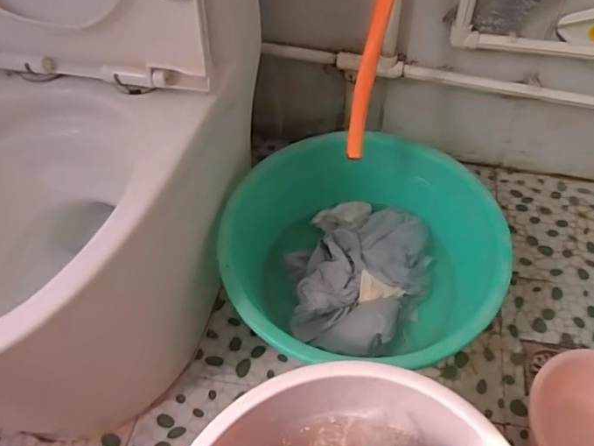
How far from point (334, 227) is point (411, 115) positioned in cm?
33.2

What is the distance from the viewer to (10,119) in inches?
28.88

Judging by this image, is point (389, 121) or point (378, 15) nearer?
point (378, 15)

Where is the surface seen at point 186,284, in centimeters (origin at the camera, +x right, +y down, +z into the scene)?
(-18.6, 10.6, 90.6)

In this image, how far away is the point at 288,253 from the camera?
91.3cm

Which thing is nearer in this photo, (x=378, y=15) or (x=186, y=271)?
(x=378, y=15)

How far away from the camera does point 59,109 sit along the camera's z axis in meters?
0.751

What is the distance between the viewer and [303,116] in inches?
44.72

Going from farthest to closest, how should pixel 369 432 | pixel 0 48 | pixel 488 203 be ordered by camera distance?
1. pixel 488 203
2. pixel 0 48
3. pixel 369 432

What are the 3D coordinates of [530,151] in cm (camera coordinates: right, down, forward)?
(50.7, -15.5, 102.9)

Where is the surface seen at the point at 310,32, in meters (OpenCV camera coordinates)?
(0.028, -0.352, 0.932)

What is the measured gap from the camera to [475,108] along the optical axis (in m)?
0.999

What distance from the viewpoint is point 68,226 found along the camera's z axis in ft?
2.556

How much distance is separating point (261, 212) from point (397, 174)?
276 mm

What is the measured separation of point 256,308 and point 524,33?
25.24 inches

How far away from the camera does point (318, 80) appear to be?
1.095 metres

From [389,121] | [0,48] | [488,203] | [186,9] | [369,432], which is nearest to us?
[369,432]

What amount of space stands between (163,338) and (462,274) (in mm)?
529

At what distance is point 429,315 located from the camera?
865 millimetres

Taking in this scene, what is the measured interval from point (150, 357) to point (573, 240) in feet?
2.691

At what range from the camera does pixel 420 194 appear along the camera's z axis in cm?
93.5

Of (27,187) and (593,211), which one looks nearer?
(27,187)

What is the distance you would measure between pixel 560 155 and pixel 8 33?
99.0 cm
